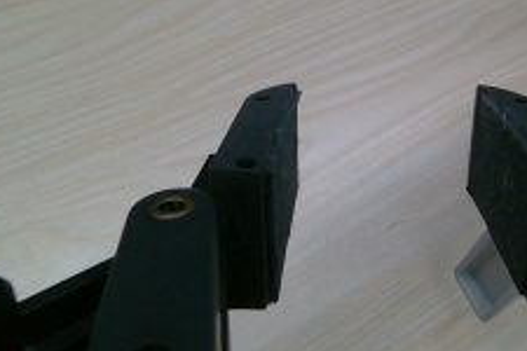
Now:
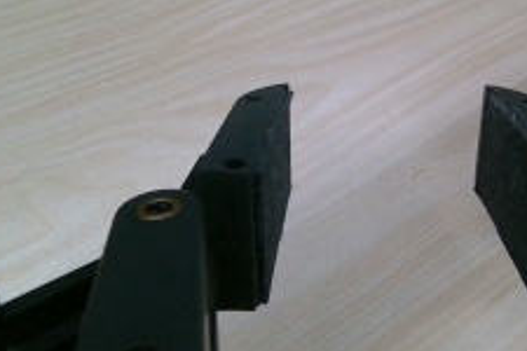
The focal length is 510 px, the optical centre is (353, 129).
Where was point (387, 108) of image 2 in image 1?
[369, 161]
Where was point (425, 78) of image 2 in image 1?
[407, 130]
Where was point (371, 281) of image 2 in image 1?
[343, 332]
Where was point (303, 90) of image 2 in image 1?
hidden
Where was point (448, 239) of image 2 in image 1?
[420, 291]
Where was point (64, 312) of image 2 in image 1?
on the gripper
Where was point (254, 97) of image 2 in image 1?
on the gripper
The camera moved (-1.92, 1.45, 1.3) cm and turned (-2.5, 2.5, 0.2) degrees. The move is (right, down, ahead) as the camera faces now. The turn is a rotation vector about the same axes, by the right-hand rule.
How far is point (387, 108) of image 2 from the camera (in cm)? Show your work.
Match in image 1: (369, 161)
Lens distortion: small
Corrected for the turn = (369, 161) rotated by (2.5, -2.5, -0.2) degrees = (347, 139)
Parallax in x = 347 - 387 = -40 px
Pixels from centre = 347 - 353 = -6 px
Depth = (focal length · move right - pixels from centre · move ahead) / parallax = (510 · (-1.92) - (-6) · 1.3) / (-40) = (-979.2 - (-7.8)) / (-40) = -971.4 / (-40) = 24.3 cm
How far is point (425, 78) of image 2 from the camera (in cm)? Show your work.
Match in image 1: (407, 130)
Lens distortion: small
Corrected for the turn = (407, 130) rotated by (2.5, -2.5, -0.2) degrees = (385, 108)
Parallax in x = 385 - 425 = -40 px
Pixels from centre = 385 - 353 = 32 px
Depth = (focal length · move right - pixels from centre · move ahead) / parallax = (510 · (-1.92) - 32 · 1.3) / (-40) = (-979.2 - 41.6) / (-40) = -1020.8 / (-40) = 25.5 cm
